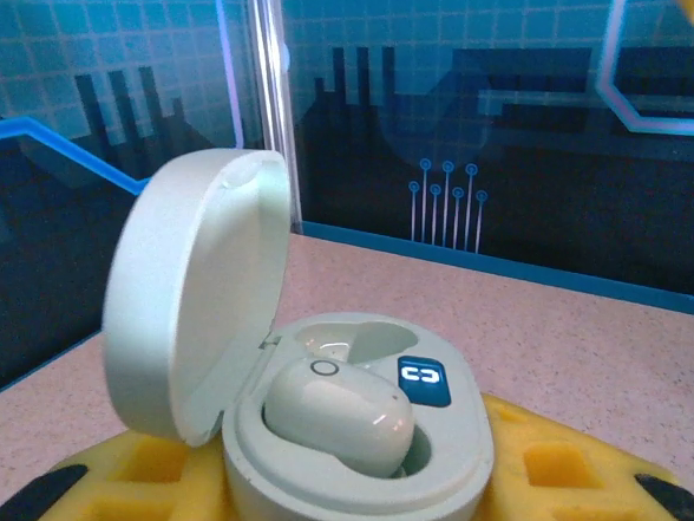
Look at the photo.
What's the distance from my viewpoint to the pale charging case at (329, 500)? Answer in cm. 5.1 cm or so.
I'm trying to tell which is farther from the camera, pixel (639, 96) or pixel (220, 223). Pixel (639, 96) is deeper.
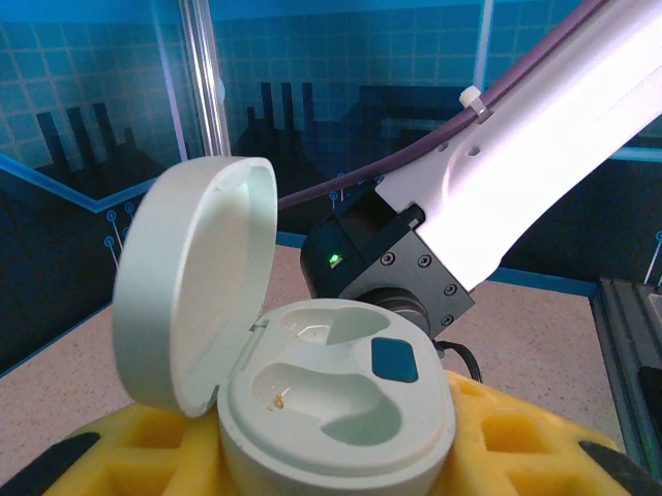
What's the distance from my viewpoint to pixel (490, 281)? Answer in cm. 66.3 cm or so.
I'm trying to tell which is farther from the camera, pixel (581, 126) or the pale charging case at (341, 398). Pixel (581, 126) is deeper.
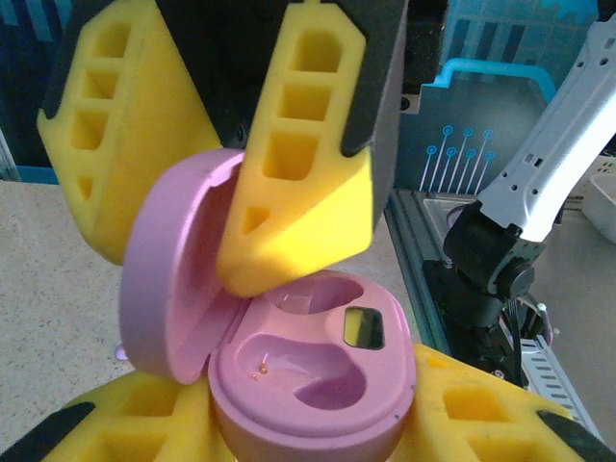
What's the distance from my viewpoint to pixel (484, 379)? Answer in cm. 6.9 cm or so.
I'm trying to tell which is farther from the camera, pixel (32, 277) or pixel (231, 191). Pixel (32, 277) is deeper.
